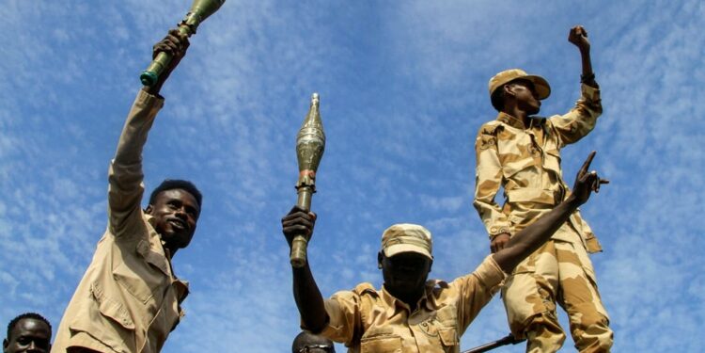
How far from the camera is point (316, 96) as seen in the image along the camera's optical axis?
4883 mm

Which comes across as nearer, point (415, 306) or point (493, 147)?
point (415, 306)

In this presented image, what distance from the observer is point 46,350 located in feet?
23.6

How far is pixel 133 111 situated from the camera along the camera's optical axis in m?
4.42

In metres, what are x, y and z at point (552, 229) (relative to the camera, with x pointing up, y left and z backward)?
(-0.34, -1.30, -5.04)

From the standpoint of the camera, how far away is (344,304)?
4.78 m

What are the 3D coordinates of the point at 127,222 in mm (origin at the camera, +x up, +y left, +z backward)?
(-277, 1353, -4641)

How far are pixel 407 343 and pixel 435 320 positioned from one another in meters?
0.27

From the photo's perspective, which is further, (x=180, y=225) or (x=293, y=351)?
(x=293, y=351)

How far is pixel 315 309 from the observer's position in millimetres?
4387

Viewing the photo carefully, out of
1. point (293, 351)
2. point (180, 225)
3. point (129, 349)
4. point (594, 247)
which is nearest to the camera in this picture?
point (129, 349)

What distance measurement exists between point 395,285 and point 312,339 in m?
3.09

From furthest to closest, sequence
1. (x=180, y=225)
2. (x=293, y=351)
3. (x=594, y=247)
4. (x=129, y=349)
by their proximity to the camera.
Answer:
(x=293, y=351) → (x=594, y=247) → (x=180, y=225) → (x=129, y=349)

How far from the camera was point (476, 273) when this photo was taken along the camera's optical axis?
5.00 meters

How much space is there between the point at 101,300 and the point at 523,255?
103 inches

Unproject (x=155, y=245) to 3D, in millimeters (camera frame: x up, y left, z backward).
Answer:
(-435, 1249, -4898)

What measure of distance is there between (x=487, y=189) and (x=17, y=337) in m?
4.45

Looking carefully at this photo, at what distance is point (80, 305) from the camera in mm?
4227

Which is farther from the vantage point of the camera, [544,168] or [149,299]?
[544,168]

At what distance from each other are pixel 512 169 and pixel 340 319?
2605 millimetres

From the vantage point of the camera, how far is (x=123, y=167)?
4.38 m

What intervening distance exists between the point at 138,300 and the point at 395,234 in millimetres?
1648

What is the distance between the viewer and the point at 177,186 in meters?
5.66
